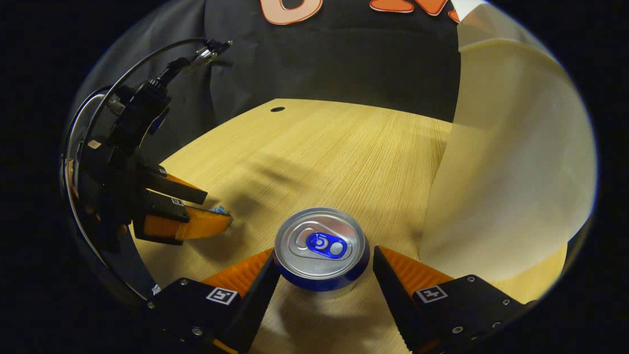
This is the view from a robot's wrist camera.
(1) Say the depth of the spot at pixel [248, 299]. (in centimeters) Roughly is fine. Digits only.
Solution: 7
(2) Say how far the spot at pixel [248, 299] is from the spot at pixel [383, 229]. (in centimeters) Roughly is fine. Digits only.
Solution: 17
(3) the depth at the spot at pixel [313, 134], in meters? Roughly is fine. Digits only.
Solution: 0.39
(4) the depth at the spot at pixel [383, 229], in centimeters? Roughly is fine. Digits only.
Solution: 19
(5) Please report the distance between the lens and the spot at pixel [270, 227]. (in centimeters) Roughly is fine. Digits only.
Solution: 21
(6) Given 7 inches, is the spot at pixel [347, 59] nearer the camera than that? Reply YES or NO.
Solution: NO
